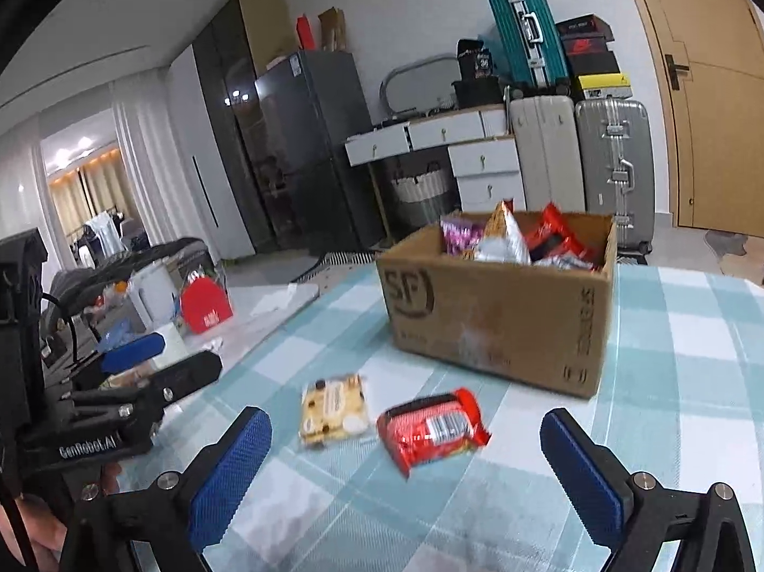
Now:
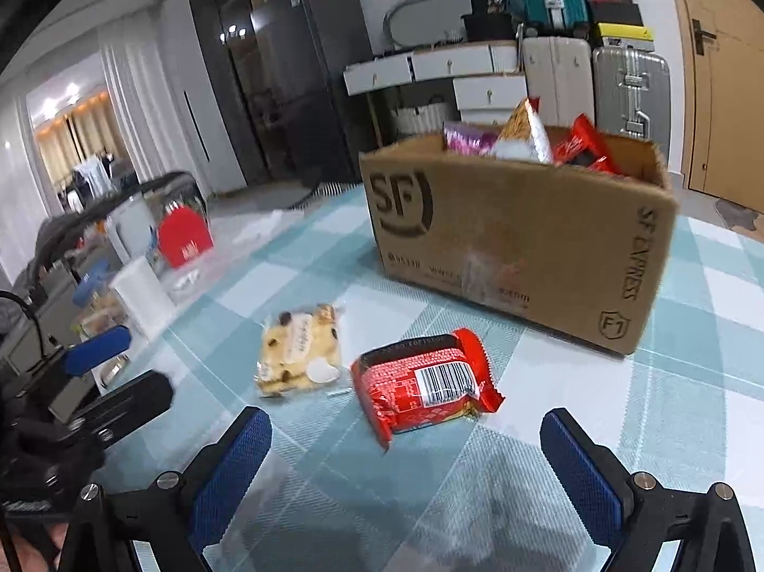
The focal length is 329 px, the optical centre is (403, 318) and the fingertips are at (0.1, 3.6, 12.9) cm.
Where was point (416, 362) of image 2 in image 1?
[427, 413]
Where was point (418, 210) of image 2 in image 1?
[423, 298]
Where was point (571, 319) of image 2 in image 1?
[543, 374]
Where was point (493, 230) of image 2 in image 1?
[480, 312]
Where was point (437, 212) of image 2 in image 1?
[438, 300]
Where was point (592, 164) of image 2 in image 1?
[561, 244]
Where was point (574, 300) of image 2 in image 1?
[543, 360]
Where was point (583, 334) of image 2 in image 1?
[553, 384]
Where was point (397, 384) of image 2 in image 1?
[414, 429]
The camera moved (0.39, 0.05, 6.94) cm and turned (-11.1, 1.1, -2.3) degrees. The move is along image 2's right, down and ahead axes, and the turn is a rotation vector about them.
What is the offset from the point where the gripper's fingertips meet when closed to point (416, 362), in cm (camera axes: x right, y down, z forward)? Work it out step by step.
Match in image 1: (427, 413)
Lens distortion: too large to triangulate
Depth ≈ 17.1 cm
Right of the camera = (x - centre x) * depth / focal length = (416 - 403) * 17.1 / 329 = 0.7 cm
Down from the camera = (y - centre y) * depth / focal length = (362 - 318) * 17.1 / 329 = 2.3 cm
Offset = (right, down, depth) - fingertips = (0.7, 2.3, 17.1) - (0.1, 3.6, 12.9) = (0.6, -1.3, 4.2) cm
Between the fingers? no
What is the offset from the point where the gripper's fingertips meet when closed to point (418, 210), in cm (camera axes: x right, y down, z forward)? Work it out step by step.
Match in image 1: (423, 298)
Lens distortion: too large to triangulate
Depth ≈ 21.2 cm
Right of the camera ≈ 1.0 cm
Down from the camera ≈ -7.3 cm
Offset = (right, down, depth) - fingertips = (1.0, -7.3, 21.2) - (0.1, 3.6, 12.9) = (0.9, -10.9, 8.3) cm
Between the fingers? no
